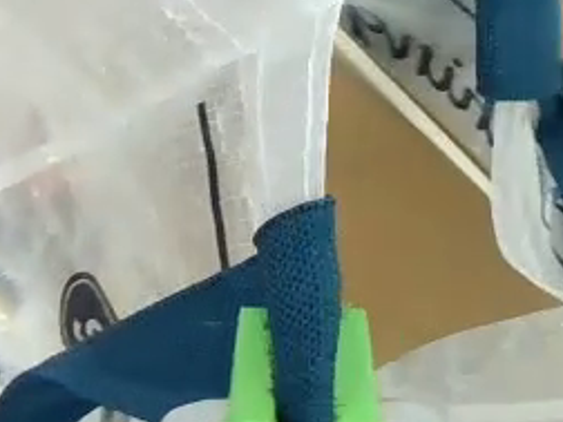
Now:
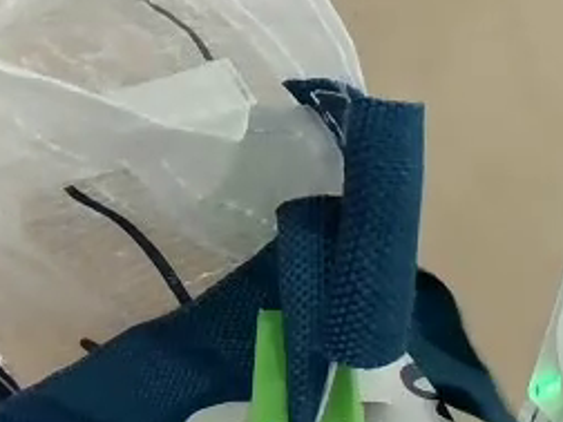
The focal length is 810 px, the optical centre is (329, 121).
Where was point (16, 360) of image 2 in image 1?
hidden
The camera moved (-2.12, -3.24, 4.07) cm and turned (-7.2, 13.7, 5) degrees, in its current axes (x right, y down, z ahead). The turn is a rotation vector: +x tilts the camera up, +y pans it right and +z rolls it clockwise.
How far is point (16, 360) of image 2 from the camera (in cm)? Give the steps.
In image 1: hidden, so can't triangulate
Depth: about 32.1 cm
